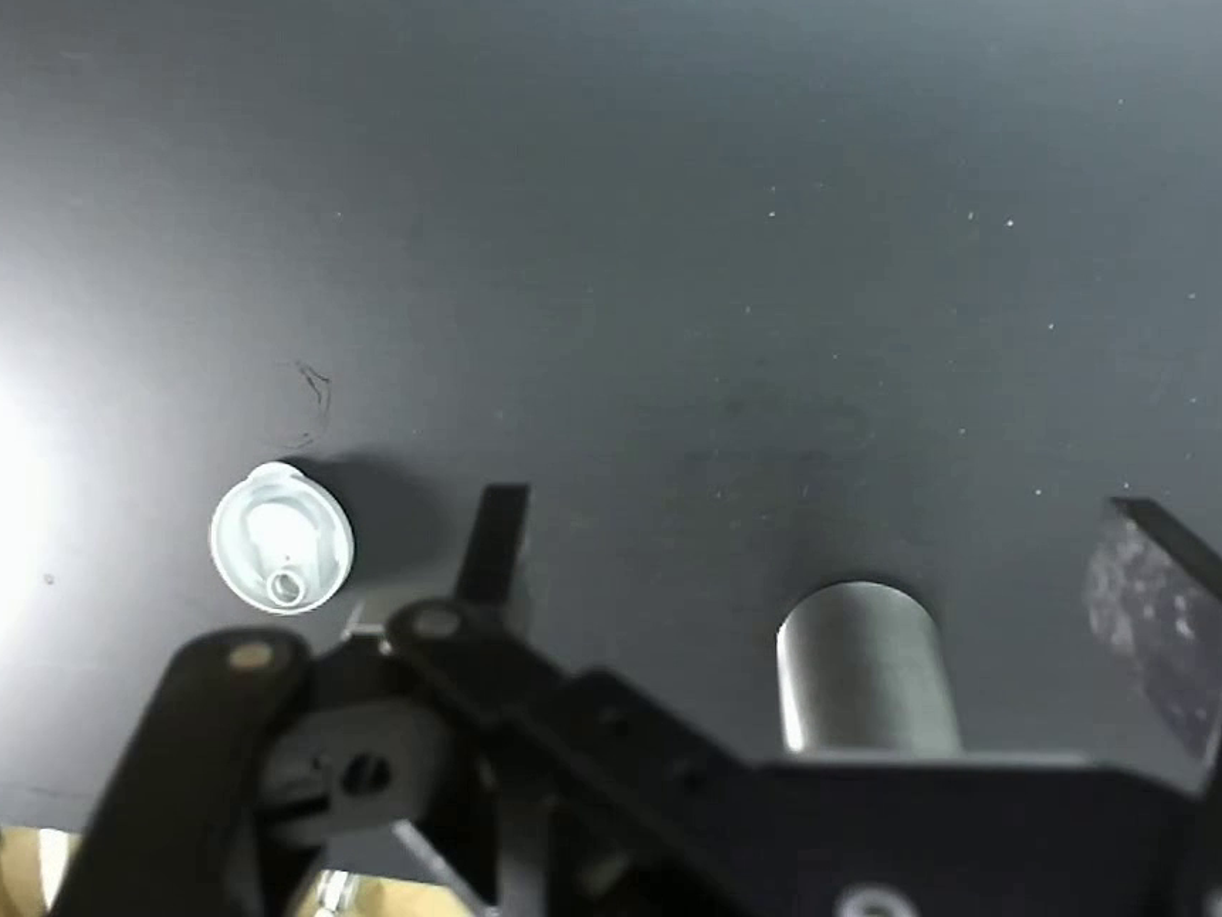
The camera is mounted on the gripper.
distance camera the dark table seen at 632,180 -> 0.551 meters
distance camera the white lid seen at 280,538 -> 0.626 meters
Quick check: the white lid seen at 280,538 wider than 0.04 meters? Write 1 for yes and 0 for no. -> 1
